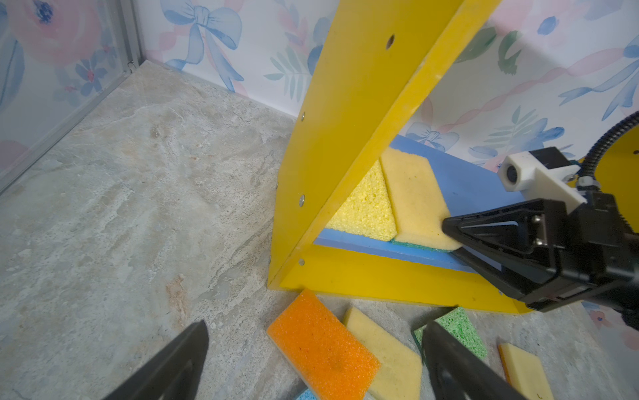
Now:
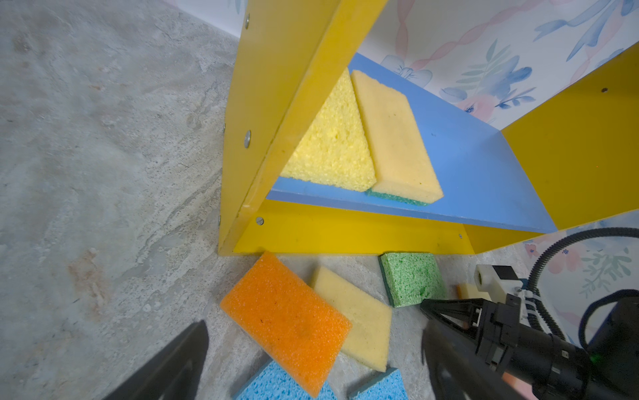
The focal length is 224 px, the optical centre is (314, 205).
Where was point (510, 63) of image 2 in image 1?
[539, 124]
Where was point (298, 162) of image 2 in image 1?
[337, 218]
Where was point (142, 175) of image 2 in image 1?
[218, 221]
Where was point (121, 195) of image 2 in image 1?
[203, 235]
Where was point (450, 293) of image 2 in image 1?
[490, 353]
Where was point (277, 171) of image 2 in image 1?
[323, 224]
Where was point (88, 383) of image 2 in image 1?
hidden
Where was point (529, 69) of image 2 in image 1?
[561, 129]
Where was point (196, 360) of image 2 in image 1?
on the gripper
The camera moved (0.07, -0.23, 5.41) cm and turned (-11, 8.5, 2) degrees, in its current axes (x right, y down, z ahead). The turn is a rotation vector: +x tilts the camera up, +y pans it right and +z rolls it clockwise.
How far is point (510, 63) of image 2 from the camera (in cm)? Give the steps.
In image 1: (539, 124)
Lens distortion: small, but non-square pixels can throw off triangulation
Depth by eye ≈ 52.9 cm
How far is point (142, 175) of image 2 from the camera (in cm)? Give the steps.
In image 1: (218, 221)
Lens distortion: small
Corrected for the turn = (218, 221) rotated by (11, -8.5, -2) degrees = (175, 182)
Parallax in x = 175 - 142 = 33 px
Pixels from centre = 175 - 314 = -139 px
Depth = (focal length * move right - pixels from centre * move ahead) / parallax = (224 * 0.07 - (-139) * 5.41) / 33 = (15.68 - (-751.99)) / 33 = 767.67 / 33 = 23.3 cm
